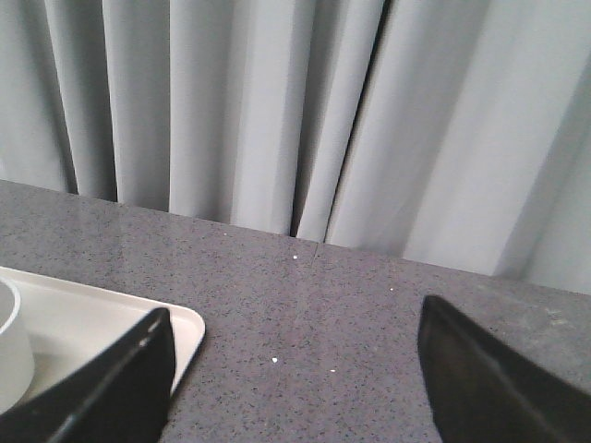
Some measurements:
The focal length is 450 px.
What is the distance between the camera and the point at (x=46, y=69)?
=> 641 millimetres.
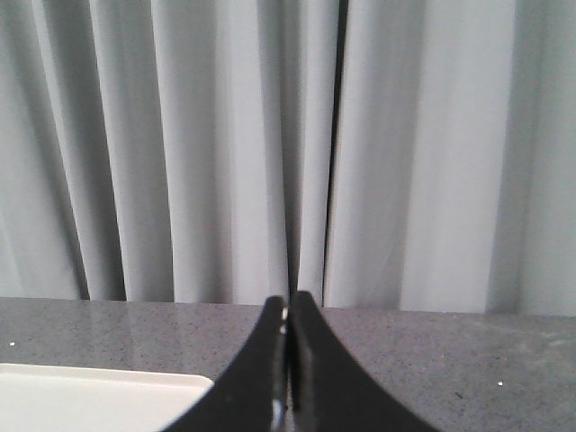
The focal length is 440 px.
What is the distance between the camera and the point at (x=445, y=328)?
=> 604 millimetres.
